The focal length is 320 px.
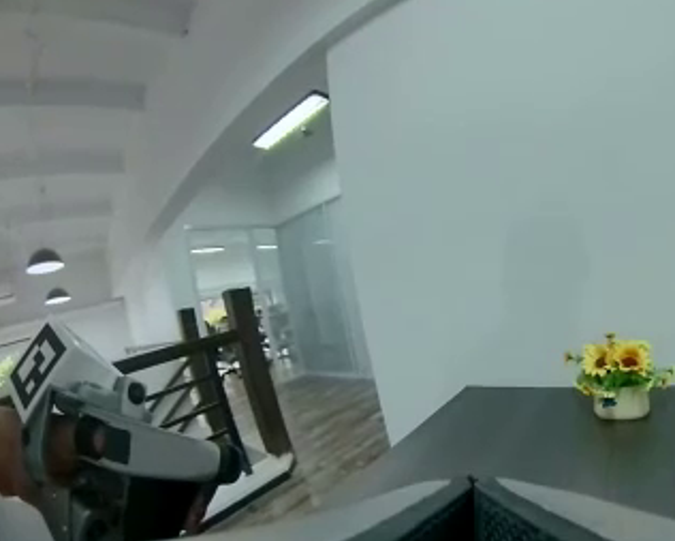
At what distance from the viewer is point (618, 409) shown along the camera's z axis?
1.413 feet

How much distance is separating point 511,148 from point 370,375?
10.542 feet

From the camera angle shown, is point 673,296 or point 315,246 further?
point 315,246

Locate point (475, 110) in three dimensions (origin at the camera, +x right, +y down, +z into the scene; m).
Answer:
(0.349, -0.463, 0.819)

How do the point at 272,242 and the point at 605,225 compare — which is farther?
the point at 272,242

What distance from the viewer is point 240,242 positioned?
4490 mm

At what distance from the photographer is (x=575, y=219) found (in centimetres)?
63.5

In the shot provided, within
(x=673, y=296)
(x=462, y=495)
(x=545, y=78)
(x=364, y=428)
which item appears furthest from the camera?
(x=364, y=428)

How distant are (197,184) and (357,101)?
175.2 cm

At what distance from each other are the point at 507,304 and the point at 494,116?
525 millimetres

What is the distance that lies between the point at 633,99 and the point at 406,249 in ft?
2.505

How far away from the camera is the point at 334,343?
398.3cm

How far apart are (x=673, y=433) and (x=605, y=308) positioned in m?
0.344

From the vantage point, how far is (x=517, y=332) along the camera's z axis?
0.767 m

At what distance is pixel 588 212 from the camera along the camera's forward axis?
611 millimetres

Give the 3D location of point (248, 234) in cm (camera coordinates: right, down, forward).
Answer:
(-116.4, -47.5, 453.7)

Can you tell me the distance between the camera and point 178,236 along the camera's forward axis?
3.939 metres

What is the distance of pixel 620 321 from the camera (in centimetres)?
55.8

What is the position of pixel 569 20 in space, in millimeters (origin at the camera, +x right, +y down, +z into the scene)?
(515, -685, 597)

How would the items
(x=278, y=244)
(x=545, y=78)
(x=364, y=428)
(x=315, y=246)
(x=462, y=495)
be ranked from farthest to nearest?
(x=278, y=244) > (x=315, y=246) > (x=364, y=428) > (x=545, y=78) > (x=462, y=495)

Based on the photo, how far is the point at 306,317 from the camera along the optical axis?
4.333 m

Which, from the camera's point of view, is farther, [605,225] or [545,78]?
[545,78]

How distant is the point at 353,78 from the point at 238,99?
81.6 centimetres
